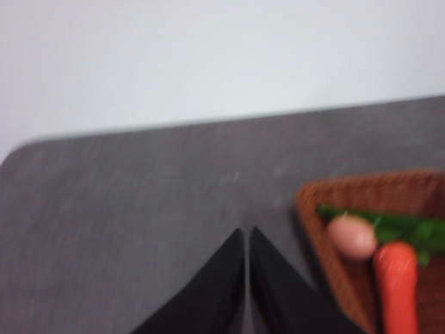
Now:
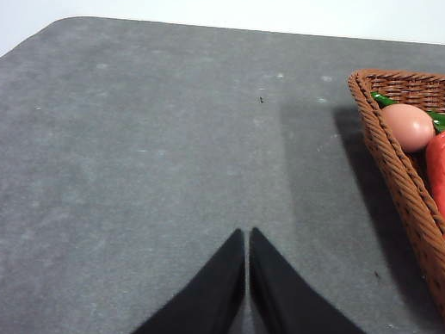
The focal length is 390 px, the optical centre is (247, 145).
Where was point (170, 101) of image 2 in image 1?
[139, 236]
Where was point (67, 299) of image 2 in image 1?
out of view
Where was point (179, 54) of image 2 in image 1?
[138, 170]
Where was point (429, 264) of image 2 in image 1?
out of view
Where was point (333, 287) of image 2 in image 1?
out of view
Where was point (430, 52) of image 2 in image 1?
[365, 117]
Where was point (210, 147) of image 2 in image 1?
hidden
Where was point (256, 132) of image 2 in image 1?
hidden
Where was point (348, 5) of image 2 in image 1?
[285, 87]
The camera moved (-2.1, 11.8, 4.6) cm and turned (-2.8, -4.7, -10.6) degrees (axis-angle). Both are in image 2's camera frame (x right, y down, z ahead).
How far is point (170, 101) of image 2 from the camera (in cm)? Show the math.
Same point in image 1: (139, 236)
Lens distortion: small
With the camera's turn undone = (139, 236) rotated by (2.8, 4.7, 10.6) degrees = (161, 197)
Shift in y = 197 - 101 = 96 px
Pixels from centre = 197 - 145 = 52 px
Depth = (focal length * move down - pixels from centre * move ahead) / shift = (390 * 11.8 - 52 * 4.6) / 96 = (4602 - 239.2) / 96 = 4362.8 / 96 = 45.4 cm
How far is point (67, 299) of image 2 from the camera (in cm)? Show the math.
Same point in image 1: out of view, so can't triangulate
Depth ~ 23.2 cm
